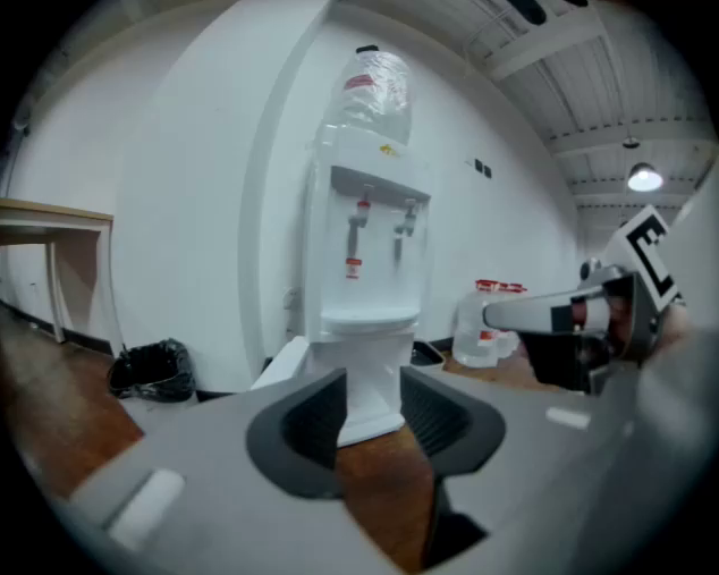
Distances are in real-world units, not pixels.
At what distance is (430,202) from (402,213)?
0.08m

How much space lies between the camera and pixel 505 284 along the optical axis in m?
0.92

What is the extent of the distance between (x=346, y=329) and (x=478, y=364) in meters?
0.91

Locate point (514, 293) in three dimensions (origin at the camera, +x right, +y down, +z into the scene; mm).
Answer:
(1079, 43, 944)

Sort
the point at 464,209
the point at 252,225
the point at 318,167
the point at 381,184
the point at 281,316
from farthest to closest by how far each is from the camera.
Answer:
the point at 464,209 → the point at 281,316 → the point at 252,225 → the point at 381,184 → the point at 318,167

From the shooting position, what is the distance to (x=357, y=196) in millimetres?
321

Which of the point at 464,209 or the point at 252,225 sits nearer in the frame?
the point at 252,225

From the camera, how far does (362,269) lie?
1.169 ft

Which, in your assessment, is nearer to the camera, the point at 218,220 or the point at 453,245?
the point at 218,220

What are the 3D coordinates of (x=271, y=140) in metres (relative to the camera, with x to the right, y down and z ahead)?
(-0.364, -0.603, 0.524)

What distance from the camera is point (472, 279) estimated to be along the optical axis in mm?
1004

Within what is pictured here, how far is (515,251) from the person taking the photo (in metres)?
1.16

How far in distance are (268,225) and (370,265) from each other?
0.49 m

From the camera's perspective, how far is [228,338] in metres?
0.41

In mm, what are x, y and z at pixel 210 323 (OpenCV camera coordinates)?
(-419, 103, 389)

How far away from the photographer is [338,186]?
11.68 inches

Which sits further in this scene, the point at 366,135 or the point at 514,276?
the point at 514,276

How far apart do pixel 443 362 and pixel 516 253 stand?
4.416 feet

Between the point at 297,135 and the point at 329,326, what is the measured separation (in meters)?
0.80

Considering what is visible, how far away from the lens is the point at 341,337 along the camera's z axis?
1.082 feet

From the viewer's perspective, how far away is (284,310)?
26.17 inches

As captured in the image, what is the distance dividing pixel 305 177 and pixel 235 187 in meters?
0.33

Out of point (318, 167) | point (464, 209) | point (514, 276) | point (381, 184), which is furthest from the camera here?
point (514, 276)
